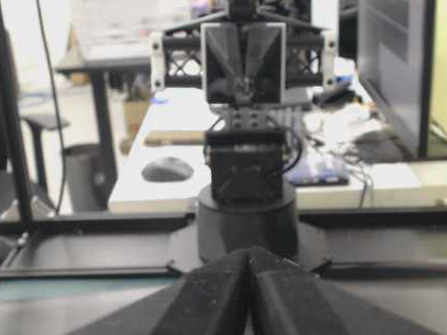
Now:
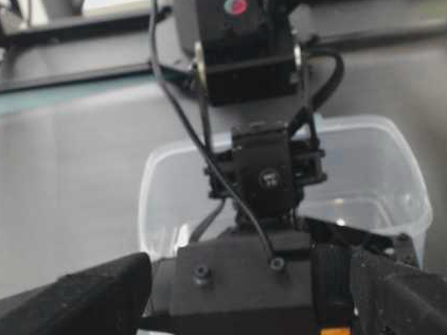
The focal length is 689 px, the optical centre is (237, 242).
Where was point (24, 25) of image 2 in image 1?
[52, 214]
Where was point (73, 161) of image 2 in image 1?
out of view
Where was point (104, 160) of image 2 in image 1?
out of view
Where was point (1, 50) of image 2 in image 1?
[25, 234]
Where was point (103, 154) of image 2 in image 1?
out of view
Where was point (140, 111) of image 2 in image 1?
hidden
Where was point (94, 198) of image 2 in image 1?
out of view
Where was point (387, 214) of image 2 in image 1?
out of view
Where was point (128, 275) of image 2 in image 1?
on the gripper
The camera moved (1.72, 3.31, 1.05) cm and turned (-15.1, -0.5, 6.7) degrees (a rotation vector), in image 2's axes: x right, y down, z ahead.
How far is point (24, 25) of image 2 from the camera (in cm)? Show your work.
Match in image 1: (52, 214)
Lens distortion: small
Corrected for the turn = (52, 214) rotated by (15.1, 0.5, -6.7) degrees = (38, 49)
Shift in y = 49 - 25 = 24 px
Pixels from centre = 49 - 242 = -193 px
Depth = (focal length * move down - pixels from centre * move ahead) / shift = (689 * 3.31 - (-193) * 1.05) / 24 = (2280.59 - (-202.65)) / 24 = 2483.24 / 24 = 103.5 cm
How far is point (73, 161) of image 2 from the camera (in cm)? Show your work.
Match in image 1: out of view, so can't triangulate
Depth by eye: about 74.7 cm
